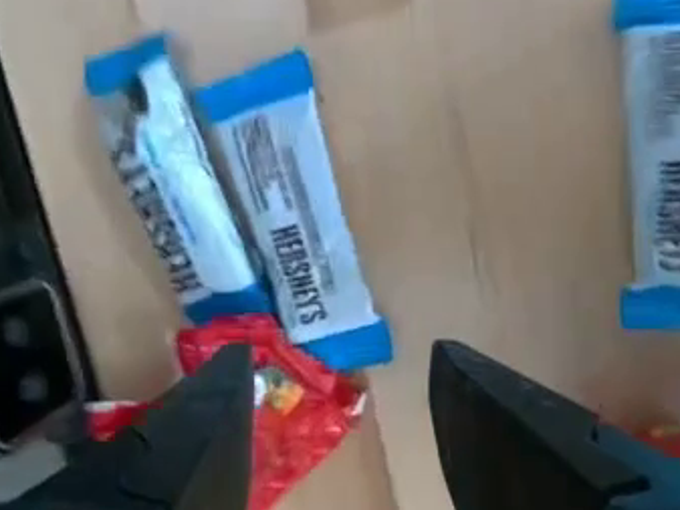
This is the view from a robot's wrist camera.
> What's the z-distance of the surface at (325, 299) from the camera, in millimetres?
196 millimetres or so.
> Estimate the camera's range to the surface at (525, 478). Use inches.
That's 2.9 inches.
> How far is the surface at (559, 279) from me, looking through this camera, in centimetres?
Somewhere near 19.7 centimetres.
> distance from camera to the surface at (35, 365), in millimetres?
Roughly 193 millimetres.
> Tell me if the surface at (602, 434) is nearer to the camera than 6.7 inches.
Yes.
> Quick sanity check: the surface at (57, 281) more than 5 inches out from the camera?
Yes.
